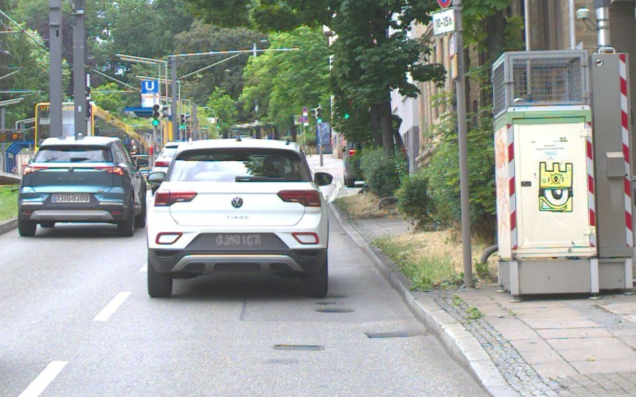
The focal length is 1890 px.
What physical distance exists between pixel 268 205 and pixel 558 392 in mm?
6198

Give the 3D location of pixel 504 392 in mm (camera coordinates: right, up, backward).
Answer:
(1149, -1184, -11683)

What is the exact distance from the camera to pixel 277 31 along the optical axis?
44514mm

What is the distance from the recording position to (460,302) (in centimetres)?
1694

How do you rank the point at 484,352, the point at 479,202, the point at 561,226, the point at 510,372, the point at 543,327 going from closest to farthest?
the point at 510,372 → the point at 484,352 → the point at 543,327 → the point at 561,226 → the point at 479,202

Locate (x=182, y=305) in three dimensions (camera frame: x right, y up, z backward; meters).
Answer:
(-1.29, -1.01, -17.94)

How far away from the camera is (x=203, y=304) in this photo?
1883 cm

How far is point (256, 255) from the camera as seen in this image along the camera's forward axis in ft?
57.2

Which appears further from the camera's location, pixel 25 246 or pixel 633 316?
pixel 25 246

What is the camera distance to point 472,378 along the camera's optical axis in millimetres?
12677

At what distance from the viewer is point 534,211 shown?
1562 centimetres

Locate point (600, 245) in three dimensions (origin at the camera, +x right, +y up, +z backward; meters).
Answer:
(2.34, -0.39, -15.72)

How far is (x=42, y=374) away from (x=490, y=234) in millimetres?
8264

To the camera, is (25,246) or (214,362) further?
(25,246)

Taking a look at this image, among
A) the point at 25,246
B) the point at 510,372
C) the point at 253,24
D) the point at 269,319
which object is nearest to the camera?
the point at 510,372

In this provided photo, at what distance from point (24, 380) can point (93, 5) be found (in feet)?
133

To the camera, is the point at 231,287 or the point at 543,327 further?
the point at 231,287

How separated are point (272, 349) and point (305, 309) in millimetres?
3591

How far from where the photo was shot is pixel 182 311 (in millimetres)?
17933

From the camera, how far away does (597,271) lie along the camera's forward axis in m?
17.6

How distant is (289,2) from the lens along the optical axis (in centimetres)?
3817

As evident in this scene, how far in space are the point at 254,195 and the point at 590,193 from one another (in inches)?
131

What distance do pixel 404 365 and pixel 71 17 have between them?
42.9m
